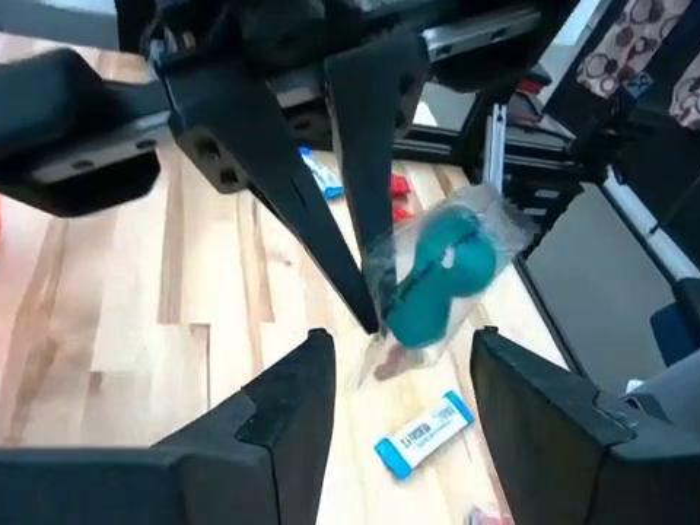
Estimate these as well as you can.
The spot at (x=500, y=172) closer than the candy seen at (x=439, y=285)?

No

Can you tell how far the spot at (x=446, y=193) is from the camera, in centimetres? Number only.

65.4

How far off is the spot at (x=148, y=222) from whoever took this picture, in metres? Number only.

0.476

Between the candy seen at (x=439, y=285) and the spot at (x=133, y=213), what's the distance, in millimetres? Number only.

431

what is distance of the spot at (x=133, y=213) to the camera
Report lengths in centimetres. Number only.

47.8

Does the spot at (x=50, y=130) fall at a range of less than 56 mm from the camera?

No

